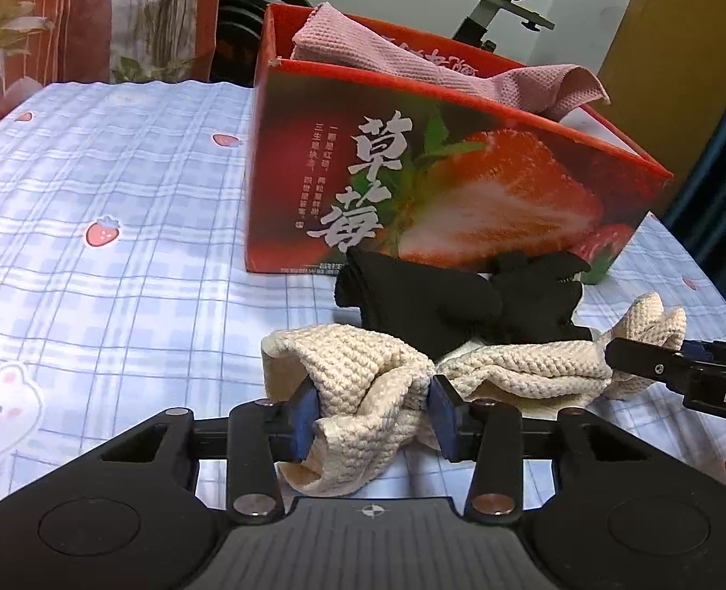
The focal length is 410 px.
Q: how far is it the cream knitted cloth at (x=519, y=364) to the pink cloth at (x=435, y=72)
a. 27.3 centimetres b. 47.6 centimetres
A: a
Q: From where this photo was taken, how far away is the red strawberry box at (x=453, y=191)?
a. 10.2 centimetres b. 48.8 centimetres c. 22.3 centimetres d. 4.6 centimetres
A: c
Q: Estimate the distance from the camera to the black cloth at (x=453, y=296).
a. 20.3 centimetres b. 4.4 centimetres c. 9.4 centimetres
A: a
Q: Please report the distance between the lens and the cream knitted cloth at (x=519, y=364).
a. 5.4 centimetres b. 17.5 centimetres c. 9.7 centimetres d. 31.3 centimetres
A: b
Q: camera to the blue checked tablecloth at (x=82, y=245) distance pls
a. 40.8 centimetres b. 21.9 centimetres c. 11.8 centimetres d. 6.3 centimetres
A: b
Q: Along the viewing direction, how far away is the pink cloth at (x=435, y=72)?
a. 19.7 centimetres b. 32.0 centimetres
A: b
